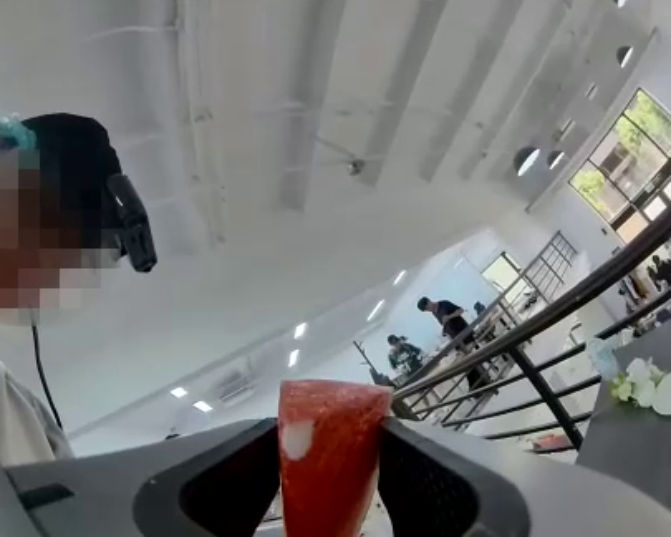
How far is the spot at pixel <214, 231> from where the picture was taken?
About 254.9 centimetres.
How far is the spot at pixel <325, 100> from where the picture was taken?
About 238.6 centimetres.
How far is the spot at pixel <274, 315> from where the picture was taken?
About 248.1 centimetres.
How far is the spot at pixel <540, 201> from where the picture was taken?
About 557.0 centimetres.
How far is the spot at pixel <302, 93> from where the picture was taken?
About 224.3 centimetres.
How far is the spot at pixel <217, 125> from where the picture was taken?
About 179.9 centimetres.
